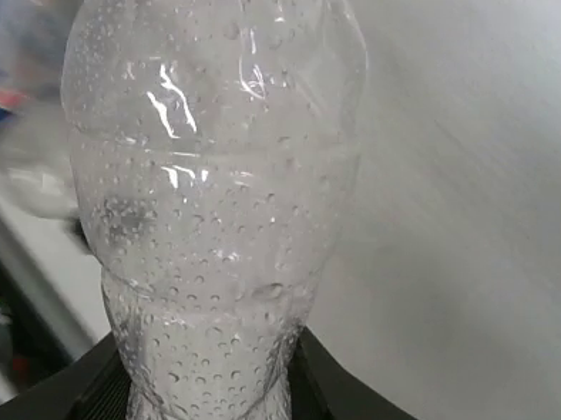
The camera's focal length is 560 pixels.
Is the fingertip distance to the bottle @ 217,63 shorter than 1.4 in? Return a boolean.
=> false
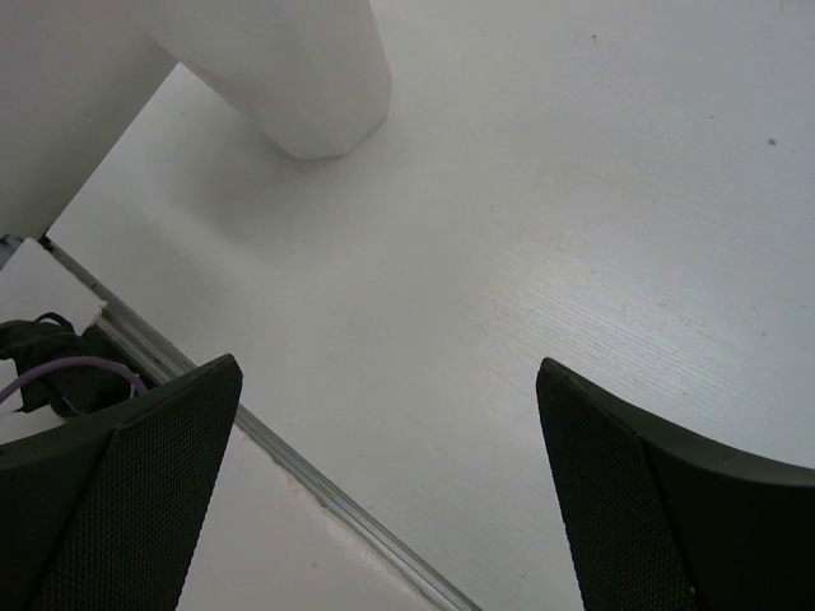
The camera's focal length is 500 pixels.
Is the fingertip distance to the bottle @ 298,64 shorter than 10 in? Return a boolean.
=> false
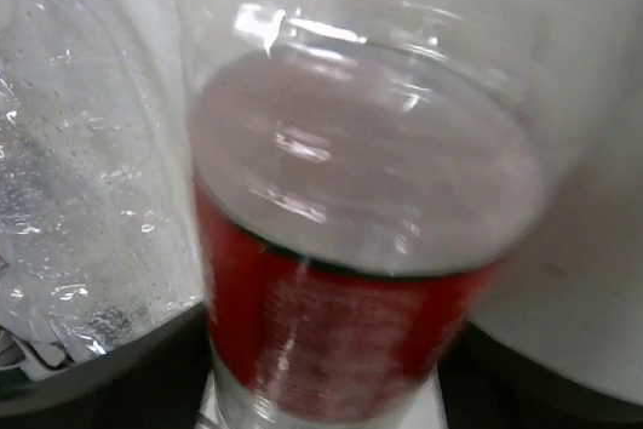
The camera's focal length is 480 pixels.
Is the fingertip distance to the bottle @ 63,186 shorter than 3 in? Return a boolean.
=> false
